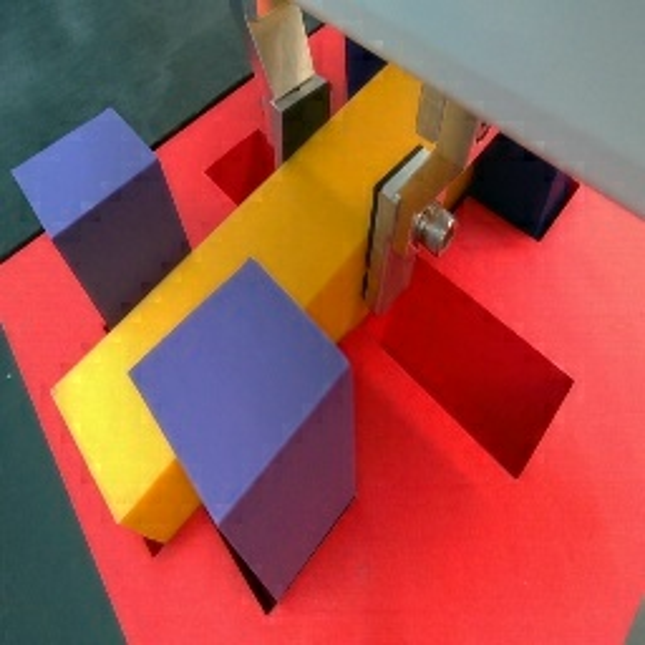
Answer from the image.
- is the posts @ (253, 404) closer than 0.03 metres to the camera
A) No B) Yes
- A
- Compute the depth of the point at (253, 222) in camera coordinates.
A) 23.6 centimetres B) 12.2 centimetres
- B
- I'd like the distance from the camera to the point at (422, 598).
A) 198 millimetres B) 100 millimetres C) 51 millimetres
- B
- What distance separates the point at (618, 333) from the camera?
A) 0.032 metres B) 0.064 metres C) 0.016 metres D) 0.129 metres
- D
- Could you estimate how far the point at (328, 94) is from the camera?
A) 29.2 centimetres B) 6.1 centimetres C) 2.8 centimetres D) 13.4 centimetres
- D
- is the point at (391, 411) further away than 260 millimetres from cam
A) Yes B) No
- B
